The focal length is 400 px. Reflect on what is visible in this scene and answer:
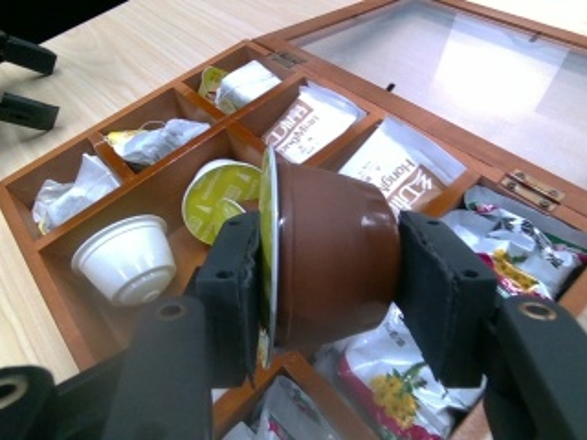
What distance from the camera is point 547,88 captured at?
0.29 metres

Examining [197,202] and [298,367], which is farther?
[197,202]

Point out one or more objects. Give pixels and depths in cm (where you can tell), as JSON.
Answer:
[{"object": "yellow-lidded capsule", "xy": [213, 195], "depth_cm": 22.2}, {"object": "brown coffee capsule", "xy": [331, 257]}, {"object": "white capsule", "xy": [127, 257], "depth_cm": 20.2}]

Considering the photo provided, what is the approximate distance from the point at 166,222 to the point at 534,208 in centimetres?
19.0

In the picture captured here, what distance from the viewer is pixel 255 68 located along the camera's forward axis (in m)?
0.28

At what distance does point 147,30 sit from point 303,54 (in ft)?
0.88

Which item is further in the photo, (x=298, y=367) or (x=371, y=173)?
(x=371, y=173)

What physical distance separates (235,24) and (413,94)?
237mm

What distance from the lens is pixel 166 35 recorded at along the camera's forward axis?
44.5cm

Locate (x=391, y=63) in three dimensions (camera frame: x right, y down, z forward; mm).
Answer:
(82, -130, 330)

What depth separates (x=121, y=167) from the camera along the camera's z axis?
23.1cm

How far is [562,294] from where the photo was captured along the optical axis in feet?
0.52

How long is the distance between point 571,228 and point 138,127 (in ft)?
0.85

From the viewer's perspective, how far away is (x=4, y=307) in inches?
9.78

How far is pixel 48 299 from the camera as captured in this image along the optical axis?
0.604ft

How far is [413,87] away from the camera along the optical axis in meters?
0.31

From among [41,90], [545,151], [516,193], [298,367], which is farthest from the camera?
[41,90]

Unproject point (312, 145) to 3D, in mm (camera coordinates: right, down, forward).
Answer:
(12, -45, 239)
